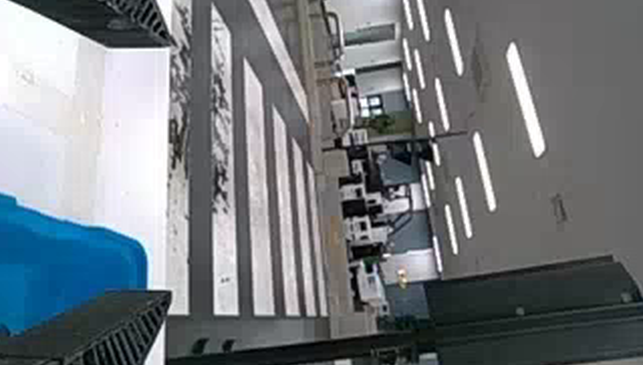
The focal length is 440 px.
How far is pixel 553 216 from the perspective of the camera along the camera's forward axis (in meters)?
4.384

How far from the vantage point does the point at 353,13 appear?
24.868 ft

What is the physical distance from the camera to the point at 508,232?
6071mm

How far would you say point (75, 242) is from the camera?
367 millimetres

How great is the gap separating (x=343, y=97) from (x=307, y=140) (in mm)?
1513

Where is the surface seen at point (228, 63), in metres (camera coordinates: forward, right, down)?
(3.503, -0.744, -0.960)

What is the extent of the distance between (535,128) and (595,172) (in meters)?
1.124

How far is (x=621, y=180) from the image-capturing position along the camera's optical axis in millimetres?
3011

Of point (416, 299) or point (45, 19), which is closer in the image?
point (45, 19)

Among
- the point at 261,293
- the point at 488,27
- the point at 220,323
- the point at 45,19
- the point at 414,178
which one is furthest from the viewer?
the point at 414,178

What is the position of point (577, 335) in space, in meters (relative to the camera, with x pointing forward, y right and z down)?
(1.505, 0.884, 0.529)

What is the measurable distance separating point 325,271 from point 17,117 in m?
6.553

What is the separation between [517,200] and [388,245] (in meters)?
4.330

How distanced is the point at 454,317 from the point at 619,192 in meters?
2.272

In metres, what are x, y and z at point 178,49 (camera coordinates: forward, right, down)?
(2.582, -0.849, -0.793)

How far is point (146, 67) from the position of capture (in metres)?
0.642

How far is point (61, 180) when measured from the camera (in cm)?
44.7

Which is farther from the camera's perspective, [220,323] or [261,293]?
[261,293]

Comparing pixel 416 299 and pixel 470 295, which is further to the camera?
pixel 416 299

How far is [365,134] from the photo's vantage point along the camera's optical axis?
26.149 ft

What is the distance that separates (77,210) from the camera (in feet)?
1.525

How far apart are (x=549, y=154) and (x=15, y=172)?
460.2 cm

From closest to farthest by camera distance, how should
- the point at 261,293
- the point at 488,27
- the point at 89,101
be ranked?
1. the point at 89,101
2. the point at 261,293
3. the point at 488,27
